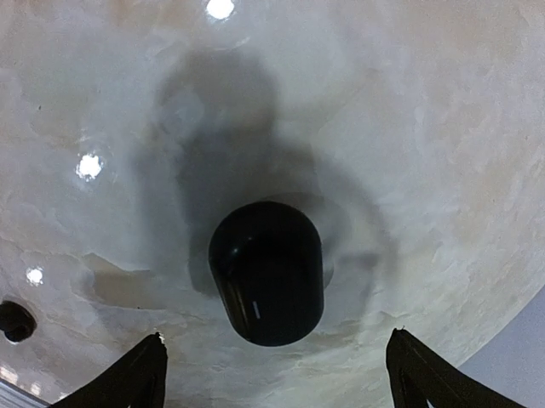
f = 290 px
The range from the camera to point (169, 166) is 0.093 meters.
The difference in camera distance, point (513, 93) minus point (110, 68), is 0.029 meters.
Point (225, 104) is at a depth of 0.088 meters.
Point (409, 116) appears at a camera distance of 0.101 meters.
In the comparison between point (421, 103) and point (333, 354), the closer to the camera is point (421, 103).
